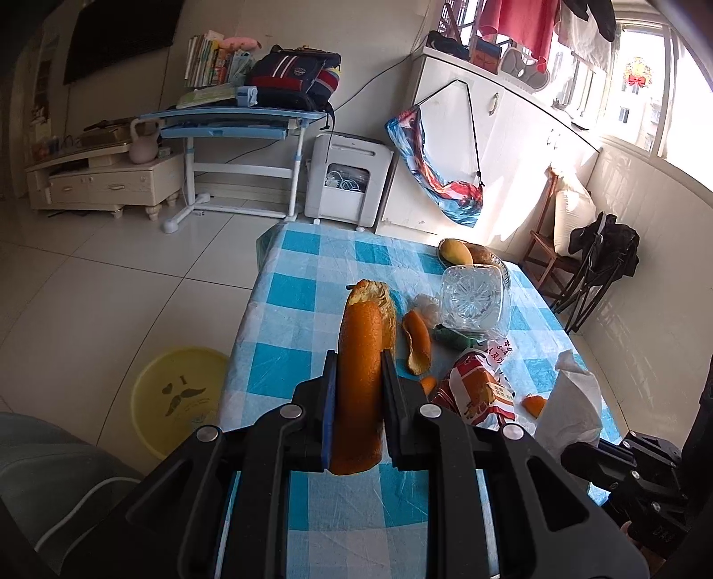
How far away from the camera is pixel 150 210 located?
109.9 centimetres

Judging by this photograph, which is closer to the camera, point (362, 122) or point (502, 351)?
point (502, 351)

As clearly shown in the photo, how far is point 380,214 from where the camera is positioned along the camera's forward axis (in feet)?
4.421

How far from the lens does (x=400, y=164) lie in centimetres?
117.3

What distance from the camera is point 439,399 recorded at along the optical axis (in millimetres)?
231

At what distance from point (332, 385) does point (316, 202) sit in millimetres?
1286

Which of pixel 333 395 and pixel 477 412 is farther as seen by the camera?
pixel 477 412

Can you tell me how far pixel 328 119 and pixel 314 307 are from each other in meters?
1.000

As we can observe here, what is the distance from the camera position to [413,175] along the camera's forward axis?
1.146 meters

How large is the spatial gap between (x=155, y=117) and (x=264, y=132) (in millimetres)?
513

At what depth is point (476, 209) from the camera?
49.24 inches

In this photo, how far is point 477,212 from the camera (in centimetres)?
126.0

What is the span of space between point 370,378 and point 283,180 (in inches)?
60.81

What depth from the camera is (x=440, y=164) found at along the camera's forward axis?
115.6 centimetres

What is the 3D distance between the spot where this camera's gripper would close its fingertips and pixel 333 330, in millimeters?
163

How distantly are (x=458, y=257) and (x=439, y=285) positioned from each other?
7.7cm

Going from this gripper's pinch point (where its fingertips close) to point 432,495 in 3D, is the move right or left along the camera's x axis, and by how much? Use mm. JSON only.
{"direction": "right", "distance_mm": 19}

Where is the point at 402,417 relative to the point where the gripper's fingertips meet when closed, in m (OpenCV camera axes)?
(0.016, 0.007, -0.049)

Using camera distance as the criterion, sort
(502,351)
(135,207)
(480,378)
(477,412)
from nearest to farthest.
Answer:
(477,412) < (480,378) < (502,351) < (135,207)

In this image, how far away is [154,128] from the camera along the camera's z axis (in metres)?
0.966

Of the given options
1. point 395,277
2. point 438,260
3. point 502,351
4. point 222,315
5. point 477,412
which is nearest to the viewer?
point 477,412

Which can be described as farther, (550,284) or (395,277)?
(550,284)

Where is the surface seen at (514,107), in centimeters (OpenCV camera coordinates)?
(76.9, -87.6, 94.0)

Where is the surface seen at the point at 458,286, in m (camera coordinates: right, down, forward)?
(0.090, -0.003, 0.226)

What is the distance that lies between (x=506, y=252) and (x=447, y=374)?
150.6 cm

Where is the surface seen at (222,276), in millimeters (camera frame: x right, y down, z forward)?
(-495, -48, 947)

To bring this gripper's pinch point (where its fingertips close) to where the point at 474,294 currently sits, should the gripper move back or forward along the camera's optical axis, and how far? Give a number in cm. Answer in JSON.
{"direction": "forward", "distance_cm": 8.5}
